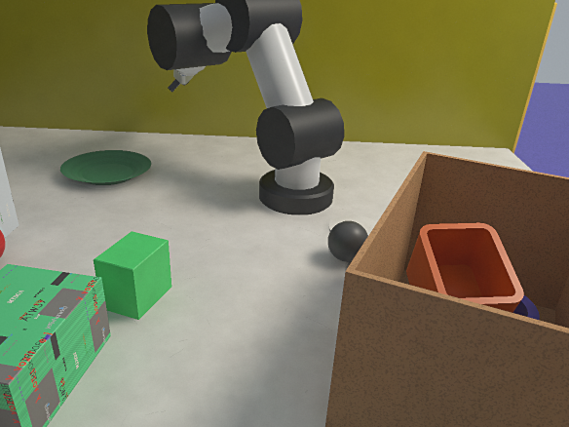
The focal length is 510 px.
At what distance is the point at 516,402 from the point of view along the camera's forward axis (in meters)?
0.364

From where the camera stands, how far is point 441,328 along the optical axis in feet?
1.199

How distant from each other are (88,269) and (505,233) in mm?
527

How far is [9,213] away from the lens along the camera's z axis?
73.2 cm

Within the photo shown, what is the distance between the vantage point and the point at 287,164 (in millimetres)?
795

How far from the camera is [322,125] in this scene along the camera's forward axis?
79.9 centimetres

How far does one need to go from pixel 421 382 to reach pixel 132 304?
0.332 meters

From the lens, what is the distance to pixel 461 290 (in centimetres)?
50.1

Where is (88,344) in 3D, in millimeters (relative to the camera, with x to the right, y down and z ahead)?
(-195, 130, 502)

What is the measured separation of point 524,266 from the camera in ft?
2.052

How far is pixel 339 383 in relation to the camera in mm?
428

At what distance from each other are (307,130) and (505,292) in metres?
0.415

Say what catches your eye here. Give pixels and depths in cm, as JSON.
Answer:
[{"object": "block", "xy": [134, 273], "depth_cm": 55.2}, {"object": "plate", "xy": [105, 167], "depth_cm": 96.3}, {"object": "ball", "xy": [346, 240], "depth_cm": 68.0}]

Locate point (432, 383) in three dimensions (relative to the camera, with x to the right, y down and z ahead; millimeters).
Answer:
(114, 131, 388)
